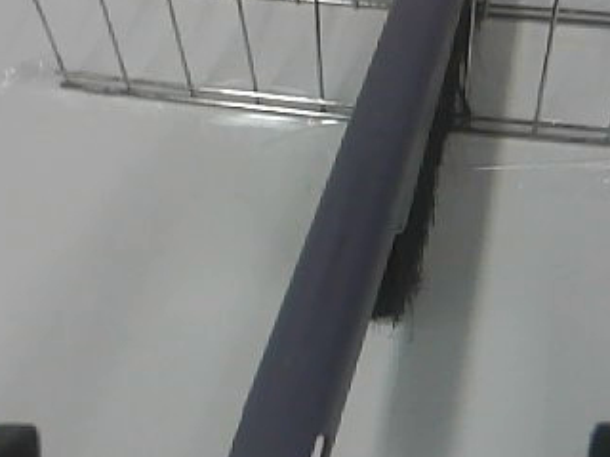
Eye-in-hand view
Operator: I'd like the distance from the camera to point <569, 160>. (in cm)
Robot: approx. 48.1cm
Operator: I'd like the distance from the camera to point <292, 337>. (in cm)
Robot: approx. 30.2cm
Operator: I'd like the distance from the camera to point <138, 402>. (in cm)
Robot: approx. 42.9cm
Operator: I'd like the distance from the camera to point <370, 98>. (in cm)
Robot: approx. 37.2cm
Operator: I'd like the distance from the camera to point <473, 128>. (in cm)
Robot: approx. 49.5cm
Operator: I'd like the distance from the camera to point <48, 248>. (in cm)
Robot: approx. 47.8cm
